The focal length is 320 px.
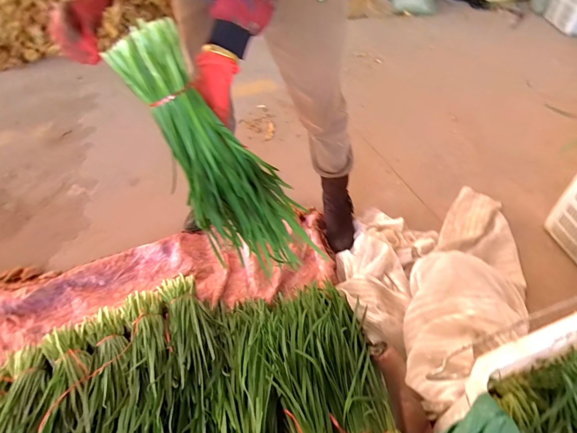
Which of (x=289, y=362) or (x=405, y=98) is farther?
(x=405, y=98)

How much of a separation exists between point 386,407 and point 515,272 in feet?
2.08

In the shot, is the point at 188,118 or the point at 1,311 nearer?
the point at 188,118

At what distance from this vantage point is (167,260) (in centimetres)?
107.4

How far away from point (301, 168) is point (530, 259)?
0.89 meters

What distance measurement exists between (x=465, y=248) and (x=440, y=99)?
95.8 centimetres

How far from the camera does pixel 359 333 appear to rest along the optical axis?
2.626 feet

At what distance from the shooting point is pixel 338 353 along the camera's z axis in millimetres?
716

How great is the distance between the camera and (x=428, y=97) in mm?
1665

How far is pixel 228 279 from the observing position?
101.8 centimetres

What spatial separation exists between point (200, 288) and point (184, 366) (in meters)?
0.30

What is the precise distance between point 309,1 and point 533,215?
1113 mm

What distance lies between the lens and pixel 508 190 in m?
1.31

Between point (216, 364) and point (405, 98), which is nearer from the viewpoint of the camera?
point (216, 364)

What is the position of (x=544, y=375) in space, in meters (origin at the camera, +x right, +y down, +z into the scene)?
(0.488, 0.304, 0.615)

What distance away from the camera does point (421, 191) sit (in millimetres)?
1308

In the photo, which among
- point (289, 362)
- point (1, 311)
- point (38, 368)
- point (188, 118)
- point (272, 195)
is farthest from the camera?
point (1, 311)

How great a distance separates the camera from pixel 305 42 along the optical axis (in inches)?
30.03

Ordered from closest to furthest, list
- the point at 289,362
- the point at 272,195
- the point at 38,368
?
the point at 272,195 → the point at 289,362 → the point at 38,368

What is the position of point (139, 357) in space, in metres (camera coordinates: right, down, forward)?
(-0.357, 0.337, 0.771)

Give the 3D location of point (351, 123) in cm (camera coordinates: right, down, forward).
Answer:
(29.3, -42.9, 149.5)

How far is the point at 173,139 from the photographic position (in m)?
0.52

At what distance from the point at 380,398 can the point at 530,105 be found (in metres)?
1.63
